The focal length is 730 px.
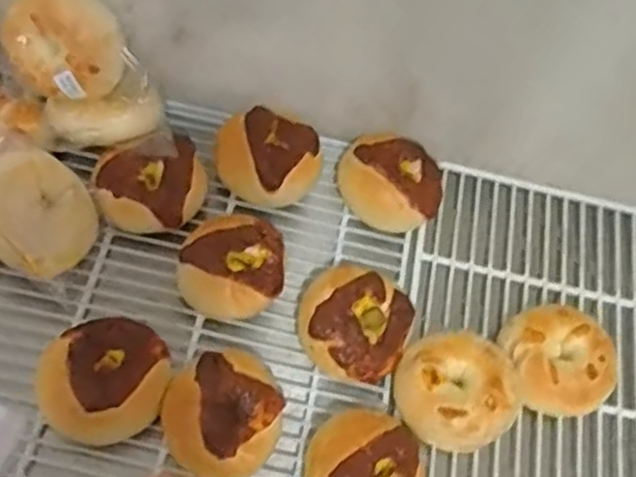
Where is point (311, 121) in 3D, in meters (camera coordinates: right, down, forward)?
(-0.008, -0.123, 0.767)

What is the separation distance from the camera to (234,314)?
0.662 meters

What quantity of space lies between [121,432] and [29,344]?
0.143 metres

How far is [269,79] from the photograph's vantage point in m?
0.734

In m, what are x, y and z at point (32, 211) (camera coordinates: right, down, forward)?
(-0.254, -0.024, 0.646)

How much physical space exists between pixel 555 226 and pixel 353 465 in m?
0.360

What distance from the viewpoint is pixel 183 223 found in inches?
28.28

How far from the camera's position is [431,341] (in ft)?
2.237

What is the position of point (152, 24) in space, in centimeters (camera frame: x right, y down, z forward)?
(-15.1, -19.5, 66.2)

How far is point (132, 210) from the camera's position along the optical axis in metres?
0.685

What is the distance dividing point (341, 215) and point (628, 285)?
31.3cm

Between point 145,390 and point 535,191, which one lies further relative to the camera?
point 535,191

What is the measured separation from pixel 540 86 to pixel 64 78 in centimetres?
43.2

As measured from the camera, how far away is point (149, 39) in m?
0.680

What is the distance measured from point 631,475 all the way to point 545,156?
1.062 ft

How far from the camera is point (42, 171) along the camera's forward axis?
64.3 centimetres

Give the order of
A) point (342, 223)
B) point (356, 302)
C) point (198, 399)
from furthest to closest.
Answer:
point (342, 223)
point (356, 302)
point (198, 399)

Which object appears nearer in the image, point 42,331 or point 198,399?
point 198,399

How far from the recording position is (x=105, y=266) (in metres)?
0.703

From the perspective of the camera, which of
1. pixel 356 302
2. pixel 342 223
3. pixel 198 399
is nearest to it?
pixel 198 399

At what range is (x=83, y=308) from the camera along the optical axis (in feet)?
2.222

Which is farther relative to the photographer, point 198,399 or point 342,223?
point 342,223

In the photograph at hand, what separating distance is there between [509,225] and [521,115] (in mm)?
134
